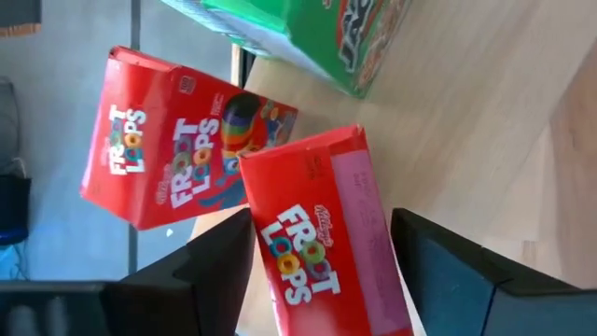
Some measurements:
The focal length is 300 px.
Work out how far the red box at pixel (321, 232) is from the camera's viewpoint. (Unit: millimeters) 91
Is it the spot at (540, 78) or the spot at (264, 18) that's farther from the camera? spot at (540, 78)
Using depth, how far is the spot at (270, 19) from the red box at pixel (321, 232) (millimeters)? 70
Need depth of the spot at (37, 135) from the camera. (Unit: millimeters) 2039
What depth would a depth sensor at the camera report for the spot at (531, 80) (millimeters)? 169
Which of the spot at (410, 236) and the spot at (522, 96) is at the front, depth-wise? spot at (410, 236)
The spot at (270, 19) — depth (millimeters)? 97
